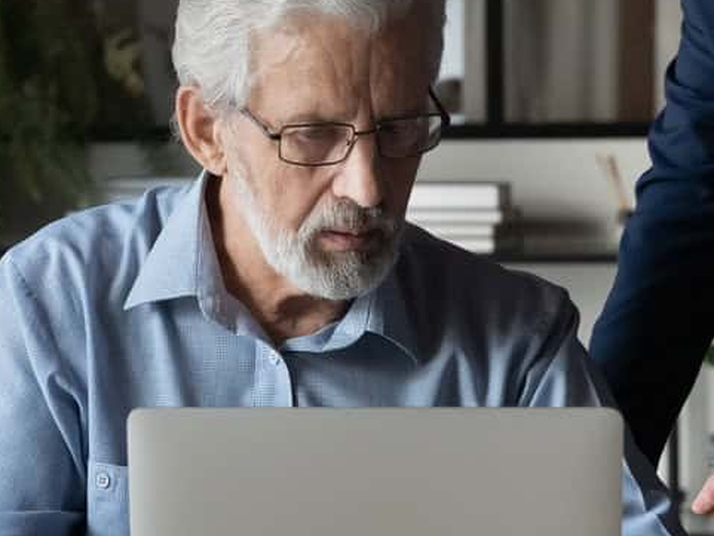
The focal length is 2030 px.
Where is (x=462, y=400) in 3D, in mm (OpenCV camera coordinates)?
(92, 115, 1771)

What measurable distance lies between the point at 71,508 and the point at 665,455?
1.91 metres

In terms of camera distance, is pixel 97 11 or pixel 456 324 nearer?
pixel 456 324

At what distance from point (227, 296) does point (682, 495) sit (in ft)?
6.11

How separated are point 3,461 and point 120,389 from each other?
12cm

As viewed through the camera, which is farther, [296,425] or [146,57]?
[146,57]

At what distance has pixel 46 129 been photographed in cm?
331

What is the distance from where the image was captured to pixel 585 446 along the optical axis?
1.28 meters

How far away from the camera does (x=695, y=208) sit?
6.68ft

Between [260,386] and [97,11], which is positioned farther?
[97,11]

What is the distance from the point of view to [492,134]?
359 cm

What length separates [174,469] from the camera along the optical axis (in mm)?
1299

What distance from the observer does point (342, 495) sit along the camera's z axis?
1293 millimetres

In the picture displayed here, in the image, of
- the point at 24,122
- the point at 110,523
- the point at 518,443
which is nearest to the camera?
the point at 518,443

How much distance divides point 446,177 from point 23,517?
2029mm

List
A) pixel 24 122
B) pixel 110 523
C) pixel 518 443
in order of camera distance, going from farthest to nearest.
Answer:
1. pixel 24 122
2. pixel 110 523
3. pixel 518 443

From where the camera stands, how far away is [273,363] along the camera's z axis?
1.74 m

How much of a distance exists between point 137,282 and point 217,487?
47cm

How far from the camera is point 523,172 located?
11.8 ft

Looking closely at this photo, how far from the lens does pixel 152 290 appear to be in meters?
1.73

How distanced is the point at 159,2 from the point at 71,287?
1.96m

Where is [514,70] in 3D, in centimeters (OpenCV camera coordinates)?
(28, -35, 361)

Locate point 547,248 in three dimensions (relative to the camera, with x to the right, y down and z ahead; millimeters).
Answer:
(328, -33, 3491)
